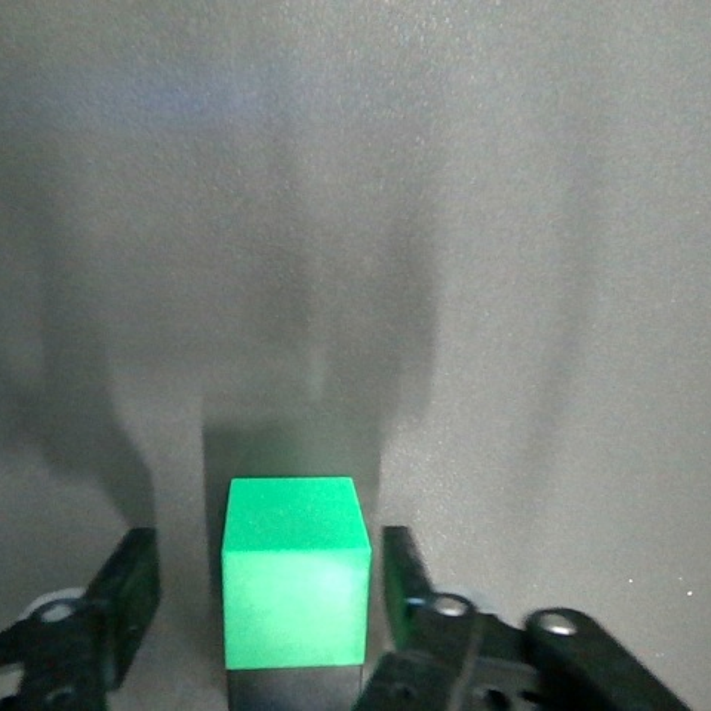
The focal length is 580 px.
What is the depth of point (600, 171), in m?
0.15
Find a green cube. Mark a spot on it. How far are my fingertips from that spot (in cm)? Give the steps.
Where the fingertips would meet: pixel (270, 578), depth ~ 16.4 cm
Green cube: pixel (296, 548), depth ~ 13.3 cm
Forward = object depth - fingertip depth = 13.3 - 16.4 = -3.1 cm
Right of the fingertips ~ 0.8 cm
Down from the fingertips ~ -1.9 cm
Total distance = sqrt(forward**2 + right**2 + down**2) = sqrt((-3.1)**2 + 0.8**2 + (-1.9)**2) = 3.7 cm
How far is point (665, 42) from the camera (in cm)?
14.0
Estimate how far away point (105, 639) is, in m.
0.12
